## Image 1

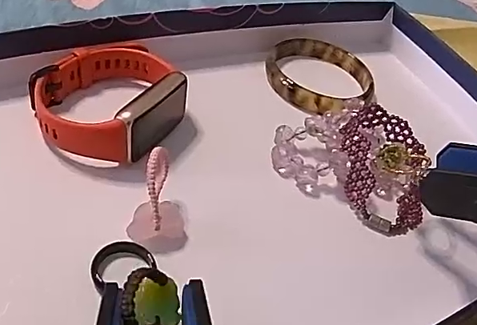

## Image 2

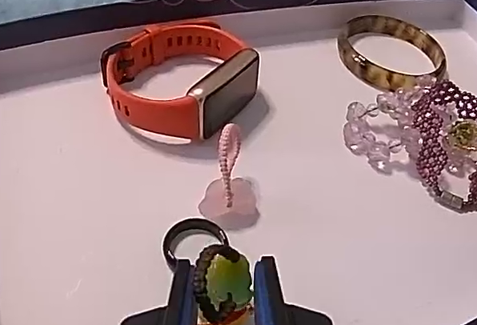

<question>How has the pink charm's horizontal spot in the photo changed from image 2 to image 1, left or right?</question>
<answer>Left</answer>
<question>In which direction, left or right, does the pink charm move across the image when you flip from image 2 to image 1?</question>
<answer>Left</answer>
